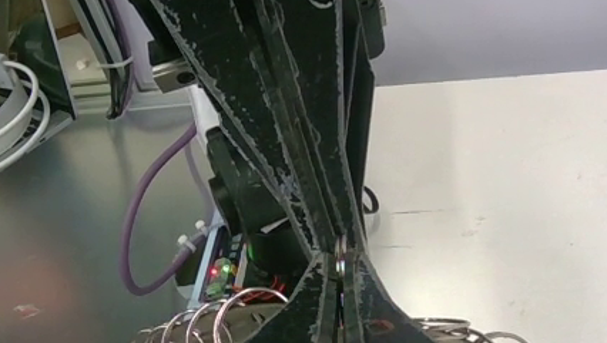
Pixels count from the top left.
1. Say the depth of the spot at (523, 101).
Approx. 25.3 in
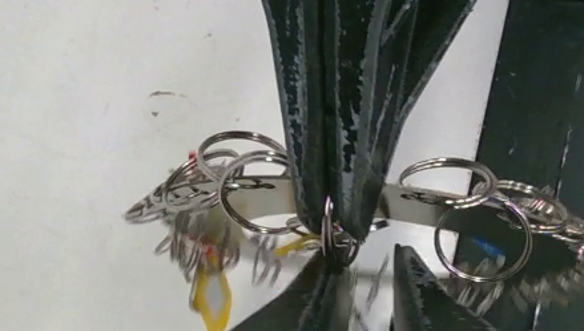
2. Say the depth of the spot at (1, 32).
Approx. 18.4 in
